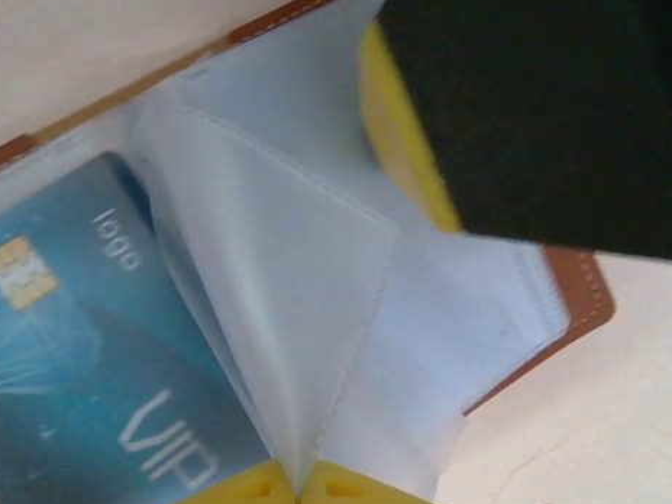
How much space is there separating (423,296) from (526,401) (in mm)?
52

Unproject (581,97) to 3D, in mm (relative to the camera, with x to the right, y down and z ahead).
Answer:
(28, -18, 69)

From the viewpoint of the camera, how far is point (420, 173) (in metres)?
0.092

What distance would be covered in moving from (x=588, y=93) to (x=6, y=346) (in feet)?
0.321

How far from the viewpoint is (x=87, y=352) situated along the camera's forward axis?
0.101 meters

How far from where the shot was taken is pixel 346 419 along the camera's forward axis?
0.126 metres

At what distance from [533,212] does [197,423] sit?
0.074m

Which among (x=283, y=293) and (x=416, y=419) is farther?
(x=416, y=419)

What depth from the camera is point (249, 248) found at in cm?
10.5

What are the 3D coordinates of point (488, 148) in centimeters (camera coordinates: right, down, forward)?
(2.1, -1.4, 8.0)

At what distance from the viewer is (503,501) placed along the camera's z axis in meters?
0.158

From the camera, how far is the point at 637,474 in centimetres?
17.7

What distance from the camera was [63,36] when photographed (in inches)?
4.20

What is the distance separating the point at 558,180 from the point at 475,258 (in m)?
0.062

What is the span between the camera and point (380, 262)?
12.2 cm

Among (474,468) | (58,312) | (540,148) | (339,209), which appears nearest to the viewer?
(540,148)

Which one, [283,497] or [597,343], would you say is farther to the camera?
[597,343]
